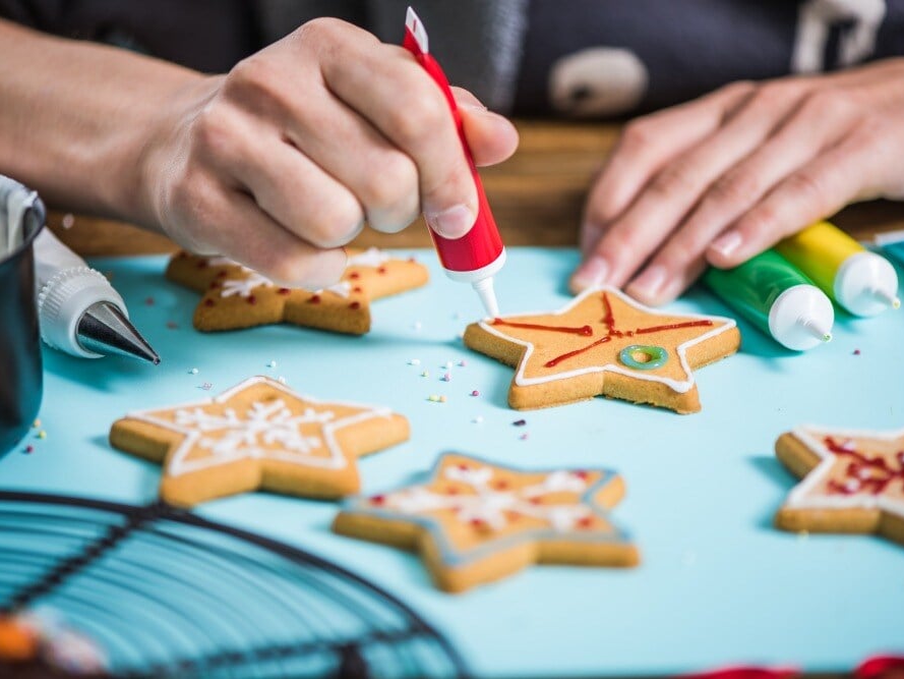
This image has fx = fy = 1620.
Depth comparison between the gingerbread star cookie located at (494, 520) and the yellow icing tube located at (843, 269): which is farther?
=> the yellow icing tube
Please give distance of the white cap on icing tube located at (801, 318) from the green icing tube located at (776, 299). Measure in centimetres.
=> 1.0 centimeters
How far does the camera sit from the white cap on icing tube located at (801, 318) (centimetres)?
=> 48.0 centimeters
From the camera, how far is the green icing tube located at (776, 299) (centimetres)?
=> 48.6 centimeters
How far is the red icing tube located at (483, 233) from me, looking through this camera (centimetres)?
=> 46.1 centimeters
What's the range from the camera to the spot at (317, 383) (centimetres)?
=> 46.9 centimeters
